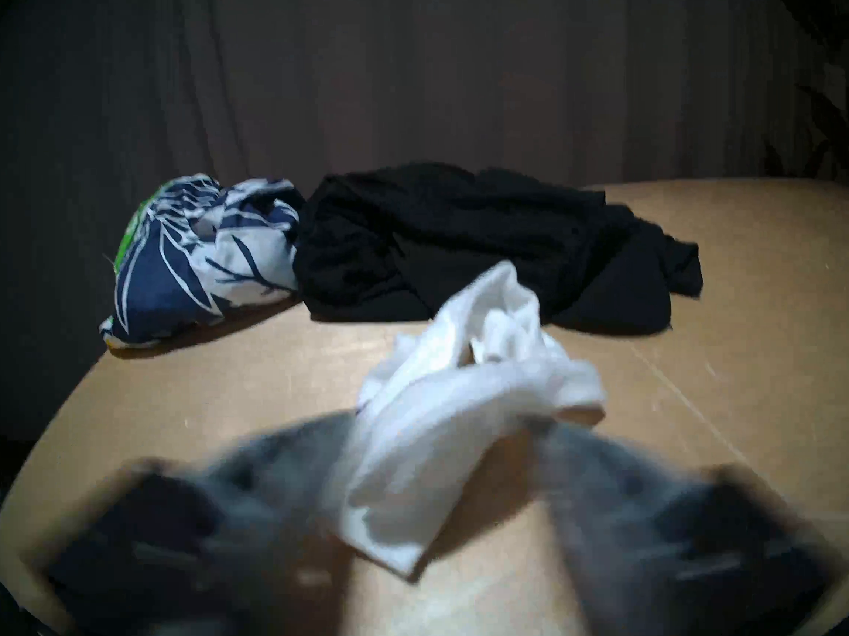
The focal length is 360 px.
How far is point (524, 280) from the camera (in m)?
0.195
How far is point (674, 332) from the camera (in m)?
0.190
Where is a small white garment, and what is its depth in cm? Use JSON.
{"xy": [432, 411], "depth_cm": 9.5}
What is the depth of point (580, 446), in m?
0.087
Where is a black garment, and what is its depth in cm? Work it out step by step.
Location: (390, 241)
Opposite edges: (297, 238), (697, 256)
Size in pixels = sqrt((697 - 297)^2 + (256 - 238)^2) = 400 px
Real size ≈ 28.6 cm
Depth = focal length * real size / size in pixels = 360 * 28.6 / 400 = 25.7 cm
